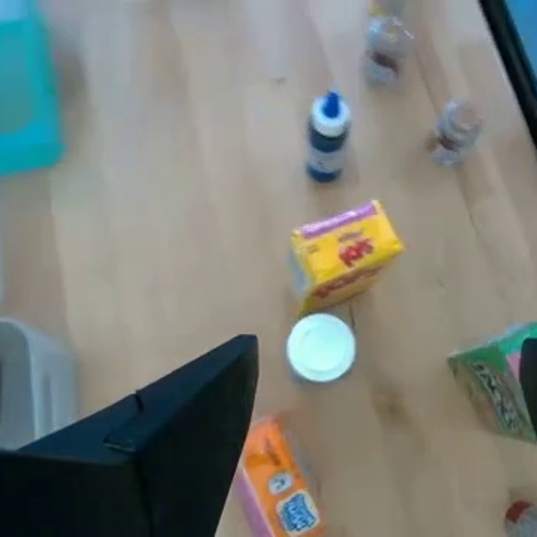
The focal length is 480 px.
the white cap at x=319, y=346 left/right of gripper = left
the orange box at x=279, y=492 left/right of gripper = left
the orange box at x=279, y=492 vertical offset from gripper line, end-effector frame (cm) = down by 15.8
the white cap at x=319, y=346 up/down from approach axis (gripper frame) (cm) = down by 9.8
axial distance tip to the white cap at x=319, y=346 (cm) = 18.6
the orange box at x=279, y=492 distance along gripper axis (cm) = 12.1
